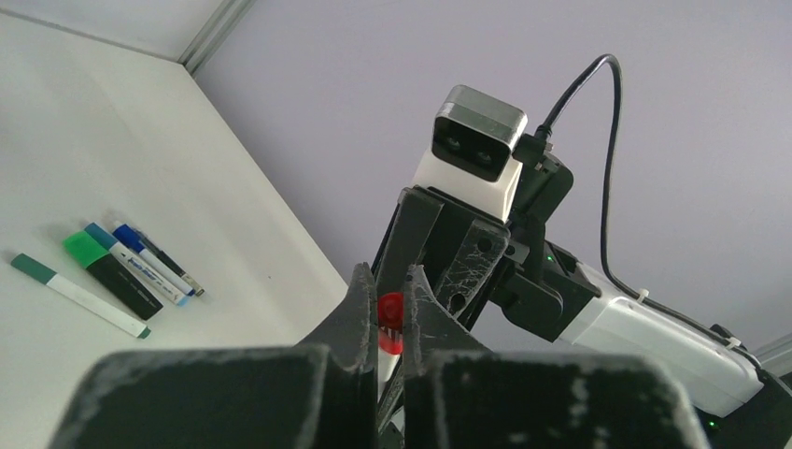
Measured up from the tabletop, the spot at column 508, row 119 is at 37 cm.
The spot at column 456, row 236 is 32 cm above the tabletop.
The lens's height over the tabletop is 37 cm.
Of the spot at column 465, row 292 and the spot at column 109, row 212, the spot at column 109, row 212 is lower.
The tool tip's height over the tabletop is 31 cm.
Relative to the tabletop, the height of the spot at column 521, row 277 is 32 cm.
